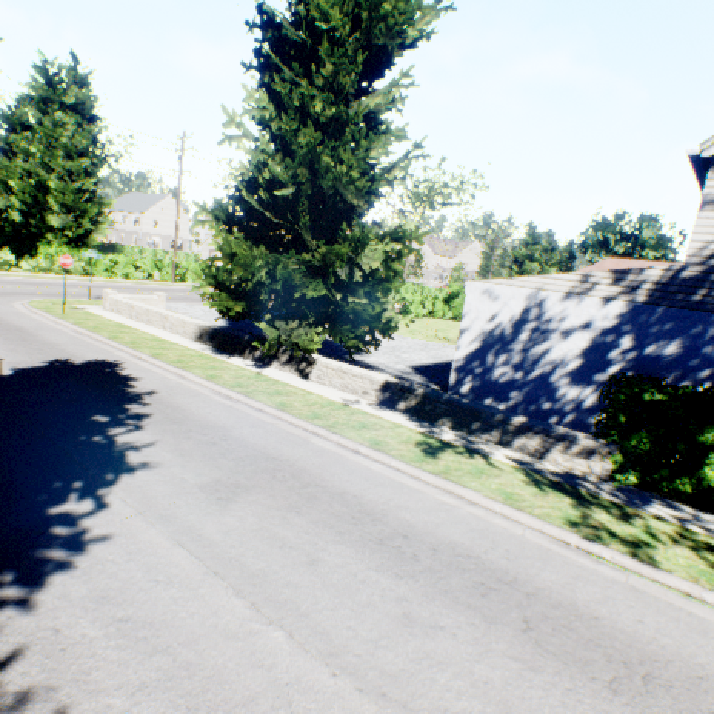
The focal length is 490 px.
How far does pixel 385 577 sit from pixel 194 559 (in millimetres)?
2206

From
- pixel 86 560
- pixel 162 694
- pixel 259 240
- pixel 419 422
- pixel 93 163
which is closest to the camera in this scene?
pixel 162 694

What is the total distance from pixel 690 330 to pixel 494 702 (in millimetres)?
10554

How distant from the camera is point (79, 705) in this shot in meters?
3.52

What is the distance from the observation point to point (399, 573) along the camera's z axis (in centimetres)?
590

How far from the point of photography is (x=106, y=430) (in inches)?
337

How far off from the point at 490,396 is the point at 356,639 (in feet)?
35.6

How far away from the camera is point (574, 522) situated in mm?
7855

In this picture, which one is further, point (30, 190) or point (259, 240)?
point (30, 190)

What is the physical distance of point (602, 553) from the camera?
7131mm

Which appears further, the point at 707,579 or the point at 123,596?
the point at 707,579

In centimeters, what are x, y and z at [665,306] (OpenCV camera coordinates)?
(715, -117, 1218)

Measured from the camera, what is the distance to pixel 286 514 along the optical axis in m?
6.76

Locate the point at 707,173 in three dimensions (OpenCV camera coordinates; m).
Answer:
(8.33, -4.40, 12.59)

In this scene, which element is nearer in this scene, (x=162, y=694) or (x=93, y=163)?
(x=162, y=694)

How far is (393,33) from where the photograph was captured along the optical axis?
12928 mm

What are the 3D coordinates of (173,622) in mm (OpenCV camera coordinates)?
(-1732, 2492, 4479)

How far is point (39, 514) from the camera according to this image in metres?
5.72

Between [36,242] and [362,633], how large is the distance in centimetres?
5161

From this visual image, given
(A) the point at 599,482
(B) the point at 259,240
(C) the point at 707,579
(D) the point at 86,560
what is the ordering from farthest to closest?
(B) the point at 259,240, (A) the point at 599,482, (C) the point at 707,579, (D) the point at 86,560

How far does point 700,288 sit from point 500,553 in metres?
8.69

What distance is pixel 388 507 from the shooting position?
7.53 m

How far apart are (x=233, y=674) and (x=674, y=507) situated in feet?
27.4
